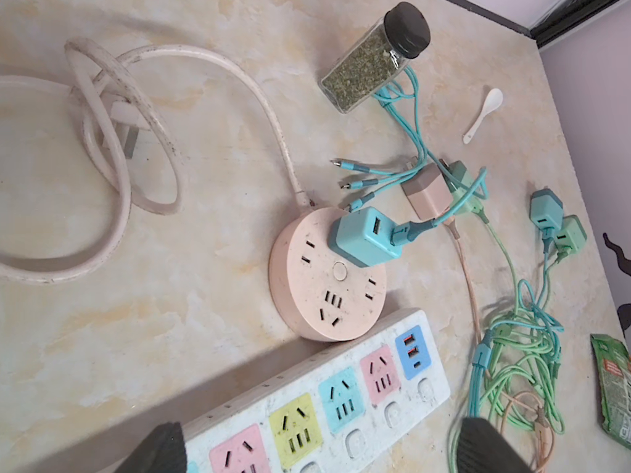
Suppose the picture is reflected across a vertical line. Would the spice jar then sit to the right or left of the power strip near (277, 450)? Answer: left
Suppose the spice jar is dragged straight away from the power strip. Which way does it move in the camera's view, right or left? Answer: right
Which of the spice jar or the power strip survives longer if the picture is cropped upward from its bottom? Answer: the spice jar
